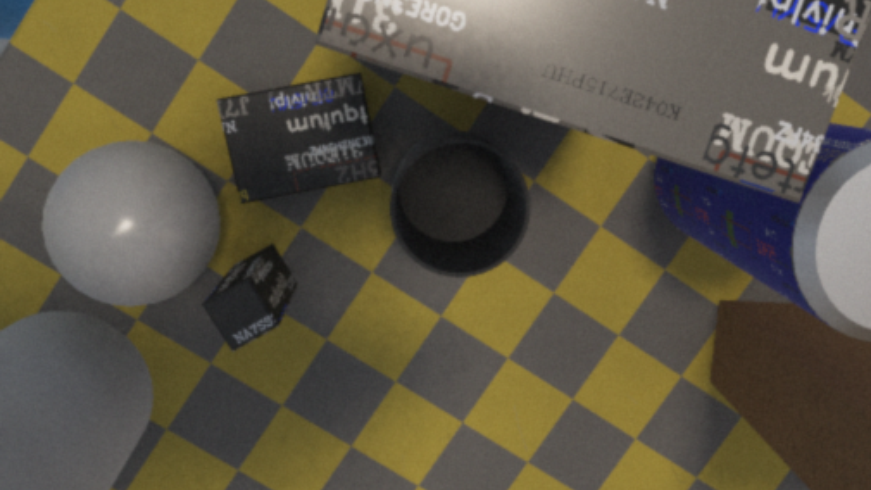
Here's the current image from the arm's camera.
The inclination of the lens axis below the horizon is 78 deg.
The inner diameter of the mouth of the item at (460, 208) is 4.4 cm.
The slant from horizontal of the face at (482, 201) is 0 deg.
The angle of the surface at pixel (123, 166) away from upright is 37 deg.
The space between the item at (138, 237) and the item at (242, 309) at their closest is 0.7 cm.
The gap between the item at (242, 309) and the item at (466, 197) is 4.7 cm.
